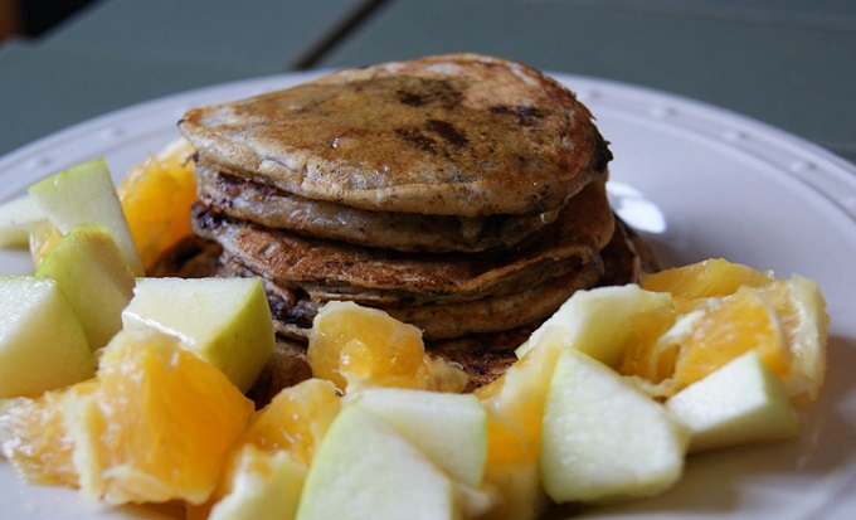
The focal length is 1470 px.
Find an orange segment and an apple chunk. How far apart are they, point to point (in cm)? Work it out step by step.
Orange segment: at (155, 423), depth ≈ 26.1 cm
Apple chunk: at (601, 321), depth ≈ 27.9 cm
Difference across the image ≈ 8.3 cm
Depth difference = 27.9 - 26.1 = 1.8 cm
Distance = √(difference across the image² + depth difference²) = √(8.3² + 1.8²) = 8.5 cm
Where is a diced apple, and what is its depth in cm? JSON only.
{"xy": [606, 436], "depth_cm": 26.0}
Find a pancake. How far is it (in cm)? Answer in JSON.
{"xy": [453, 350], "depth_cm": 31.5}
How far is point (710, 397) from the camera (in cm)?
26.5
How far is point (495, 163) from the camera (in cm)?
30.5
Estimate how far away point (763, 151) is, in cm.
38.2
